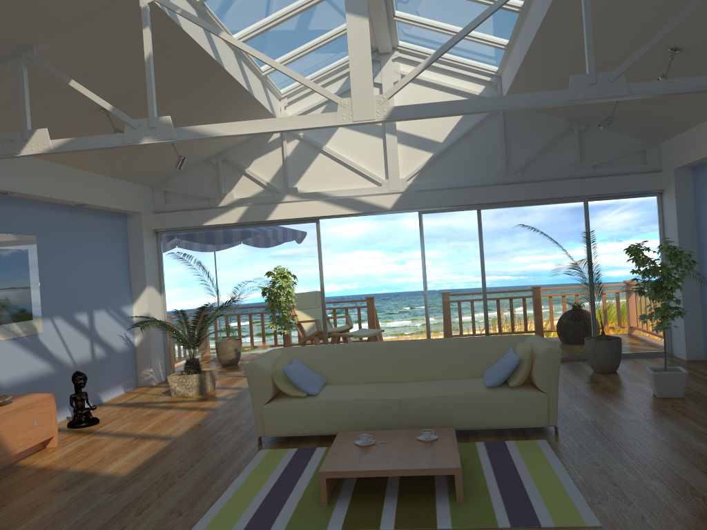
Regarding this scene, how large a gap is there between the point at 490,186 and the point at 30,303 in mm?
5223

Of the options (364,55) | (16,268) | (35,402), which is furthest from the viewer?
(16,268)

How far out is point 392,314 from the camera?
1435cm

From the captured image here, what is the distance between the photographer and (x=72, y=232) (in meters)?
6.55

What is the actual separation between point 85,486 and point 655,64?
5.51 metres

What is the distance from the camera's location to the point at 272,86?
24.1ft

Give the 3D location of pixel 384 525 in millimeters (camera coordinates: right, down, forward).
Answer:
(158, 1343, 3154)

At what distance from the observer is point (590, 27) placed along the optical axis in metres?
3.63

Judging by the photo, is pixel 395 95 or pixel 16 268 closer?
pixel 16 268

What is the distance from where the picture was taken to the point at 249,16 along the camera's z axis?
5.61m

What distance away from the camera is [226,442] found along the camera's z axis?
195 inches

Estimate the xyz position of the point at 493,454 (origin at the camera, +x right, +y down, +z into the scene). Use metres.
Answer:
(0.95, 1.28, 4.15)

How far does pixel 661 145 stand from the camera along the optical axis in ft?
24.0

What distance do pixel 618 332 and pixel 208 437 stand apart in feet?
16.7

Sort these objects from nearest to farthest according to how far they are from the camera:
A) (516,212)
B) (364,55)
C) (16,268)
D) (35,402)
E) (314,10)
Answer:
1. (364,55)
2. (35,402)
3. (16,268)
4. (314,10)
5. (516,212)

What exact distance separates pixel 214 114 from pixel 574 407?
4646mm

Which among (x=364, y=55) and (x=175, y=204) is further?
(x=175, y=204)

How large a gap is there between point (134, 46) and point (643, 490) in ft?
14.9

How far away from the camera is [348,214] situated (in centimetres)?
778

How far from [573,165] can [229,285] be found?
4599 millimetres

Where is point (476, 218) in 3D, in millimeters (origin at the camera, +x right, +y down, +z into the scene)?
(1527, -581, 7628)

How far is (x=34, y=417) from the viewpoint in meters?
4.89

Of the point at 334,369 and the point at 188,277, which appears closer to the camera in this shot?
the point at 334,369
